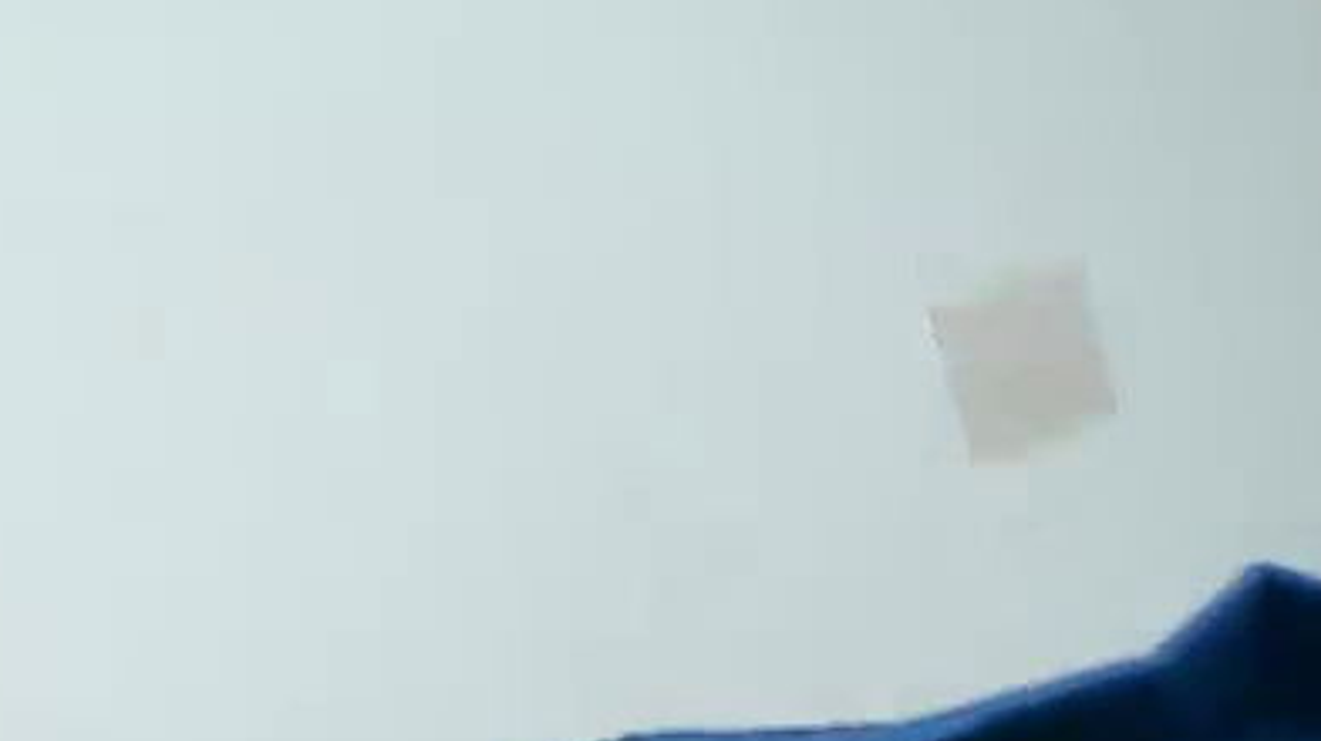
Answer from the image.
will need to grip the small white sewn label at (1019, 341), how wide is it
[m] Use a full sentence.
For the small white sewn label at (1019, 341), the width is 0.054 m.

